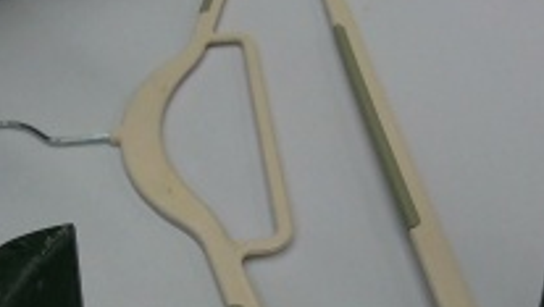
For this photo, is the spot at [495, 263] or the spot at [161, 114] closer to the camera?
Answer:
The spot at [495, 263]
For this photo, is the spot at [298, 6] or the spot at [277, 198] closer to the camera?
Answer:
The spot at [277, 198]
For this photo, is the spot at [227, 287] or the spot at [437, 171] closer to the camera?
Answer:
The spot at [227, 287]
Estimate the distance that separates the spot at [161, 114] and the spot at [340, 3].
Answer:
14.0 cm
